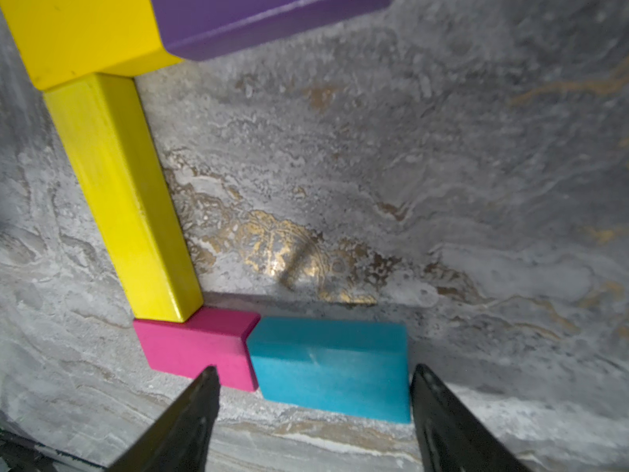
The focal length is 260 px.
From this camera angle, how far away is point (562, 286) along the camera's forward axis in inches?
3.00

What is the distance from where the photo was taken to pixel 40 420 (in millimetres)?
259

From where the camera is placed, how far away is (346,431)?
0.128 m

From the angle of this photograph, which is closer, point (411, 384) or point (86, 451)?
point (411, 384)

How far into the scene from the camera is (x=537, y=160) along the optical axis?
6.8 centimetres

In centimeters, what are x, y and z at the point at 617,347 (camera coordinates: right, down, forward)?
(8.9, 3.0, 7.7)

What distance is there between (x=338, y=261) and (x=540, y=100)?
70 millimetres

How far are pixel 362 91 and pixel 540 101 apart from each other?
4.4 cm

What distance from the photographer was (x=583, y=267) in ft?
0.240

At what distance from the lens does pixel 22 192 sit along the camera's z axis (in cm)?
14.2

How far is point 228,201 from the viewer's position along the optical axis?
0.103 meters

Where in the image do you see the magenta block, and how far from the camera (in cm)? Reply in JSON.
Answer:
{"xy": [197, 346], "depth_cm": 11.6}

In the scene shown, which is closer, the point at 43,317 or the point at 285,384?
the point at 285,384

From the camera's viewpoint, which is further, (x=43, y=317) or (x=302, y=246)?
(x=43, y=317)

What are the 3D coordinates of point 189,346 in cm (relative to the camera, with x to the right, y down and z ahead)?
(-5.5, 4.5, 11.8)

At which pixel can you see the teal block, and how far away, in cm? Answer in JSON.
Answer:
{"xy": [327, 364], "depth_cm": 9.6}

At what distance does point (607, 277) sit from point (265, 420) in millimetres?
153

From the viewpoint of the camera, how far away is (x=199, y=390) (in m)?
0.082

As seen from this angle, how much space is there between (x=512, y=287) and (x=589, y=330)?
2.4 centimetres
